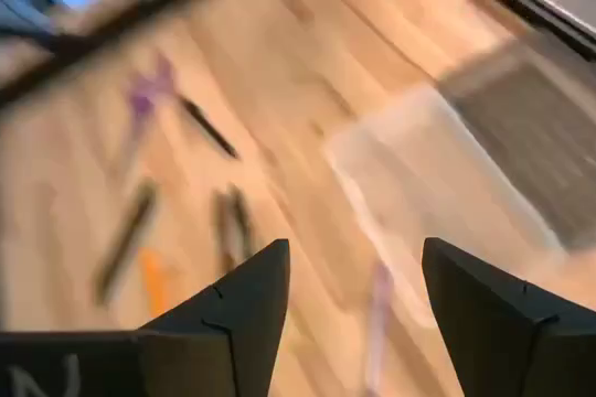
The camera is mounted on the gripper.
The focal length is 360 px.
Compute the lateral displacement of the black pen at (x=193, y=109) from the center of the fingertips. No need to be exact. 20 centimeters to the left, roughly.
